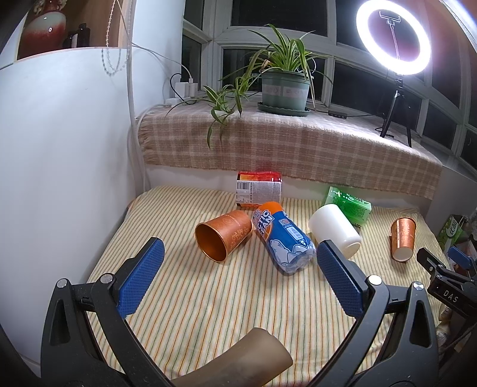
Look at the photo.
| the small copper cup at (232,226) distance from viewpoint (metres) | 0.295 |
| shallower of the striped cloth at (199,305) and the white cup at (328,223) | striped cloth |
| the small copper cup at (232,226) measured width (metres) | 0.060 |
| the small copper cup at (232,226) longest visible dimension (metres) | 0.102 |
